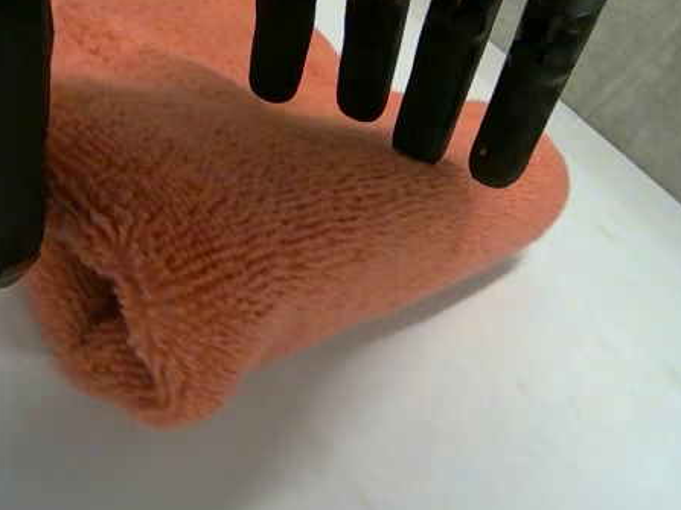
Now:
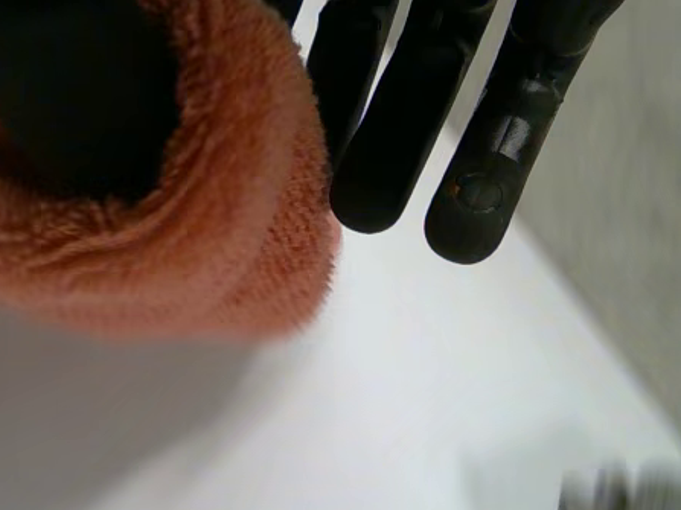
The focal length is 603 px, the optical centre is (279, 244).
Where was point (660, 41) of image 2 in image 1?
out of view
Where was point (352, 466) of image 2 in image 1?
out of view
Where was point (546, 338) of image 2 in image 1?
out of view
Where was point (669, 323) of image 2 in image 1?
out of view
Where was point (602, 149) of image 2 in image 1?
out of view
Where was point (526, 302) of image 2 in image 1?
out of view
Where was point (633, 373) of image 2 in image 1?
out of view
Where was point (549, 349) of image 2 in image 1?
out of view
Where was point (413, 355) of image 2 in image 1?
out of view
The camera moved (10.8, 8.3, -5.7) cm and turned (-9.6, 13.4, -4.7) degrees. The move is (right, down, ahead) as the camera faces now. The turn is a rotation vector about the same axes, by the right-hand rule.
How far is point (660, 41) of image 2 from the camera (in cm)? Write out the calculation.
In image 1: out of view, so can't triangulate
Depth ≈ 53.6 cm
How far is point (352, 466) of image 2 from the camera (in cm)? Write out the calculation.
In image 1: out of view, so can't triangulate
Depth ≈ 25.2 cm
